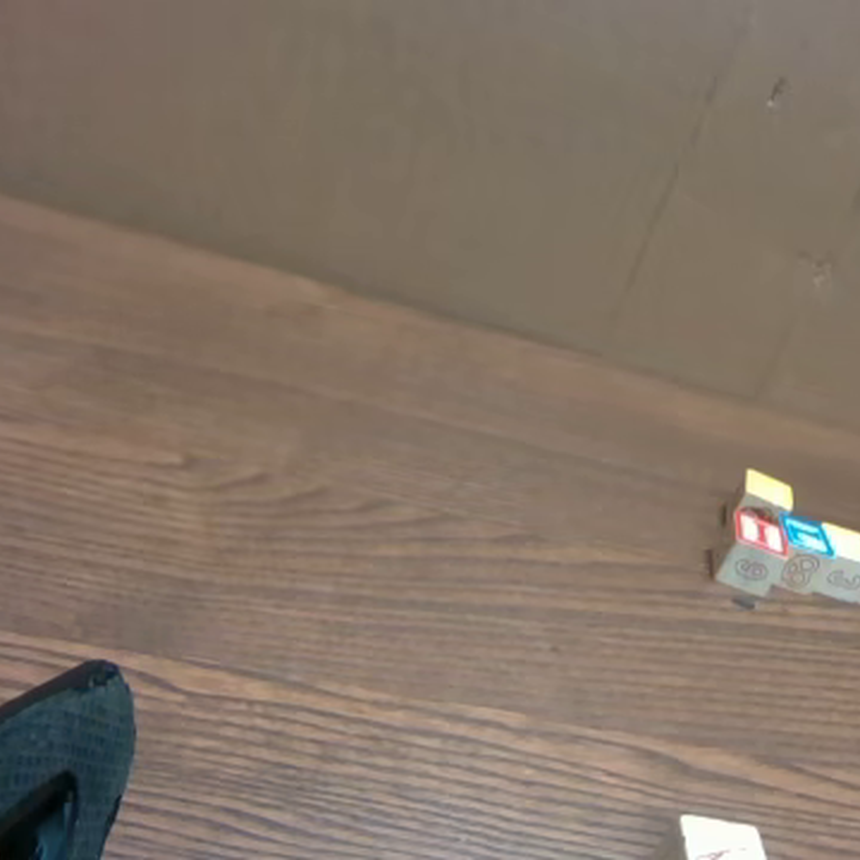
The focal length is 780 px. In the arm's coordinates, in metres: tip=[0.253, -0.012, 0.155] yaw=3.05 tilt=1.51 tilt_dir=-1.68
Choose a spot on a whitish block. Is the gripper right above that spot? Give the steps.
Whitish block: pixel (751, 553)
Where the gripper would land: below the picture
Gap right in the picture: about 0.173 m
Gap up in the picture: about 0.266 m
Picture right, in the arm's axes = (cos(yaw), sin(yaw)) = (cos(3.05), sin(3.05)) = (-0.996, 0.091)
Picture up, in the arm's axes = (-sin(yaw), cos(yaw)) = (-0.091, -0.996)
Move = gap right * picture right + gap up * picture up = 0.173 * (-0.996, 0.091) + 0.266 * (-0.091, -0.996) = (-0.197, -0.249) m
New position = tip + move = (0.253, -0.012) + (-0.197, -0.249) = (0.056, -0.261) m
Length of the move = sqrt((-0.197)^2 + (-0.249)^2) = 0.318 m
Lined up (within 0.02 m)? 0.318 >= 0.02, so no
